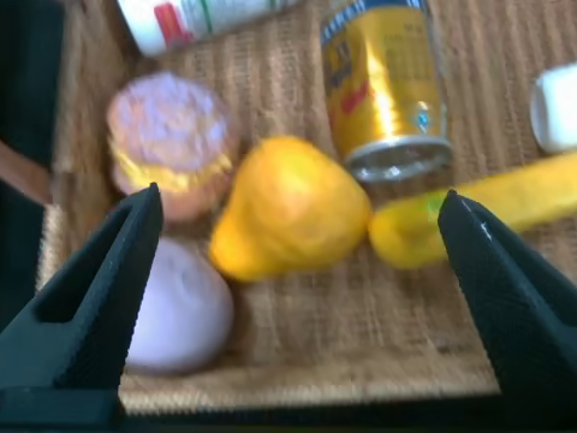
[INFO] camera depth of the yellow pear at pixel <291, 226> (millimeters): 178
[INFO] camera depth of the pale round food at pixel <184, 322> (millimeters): 181
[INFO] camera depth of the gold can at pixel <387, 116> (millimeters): 195
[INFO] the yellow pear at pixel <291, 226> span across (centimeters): 7
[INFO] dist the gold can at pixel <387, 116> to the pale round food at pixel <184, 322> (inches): 6
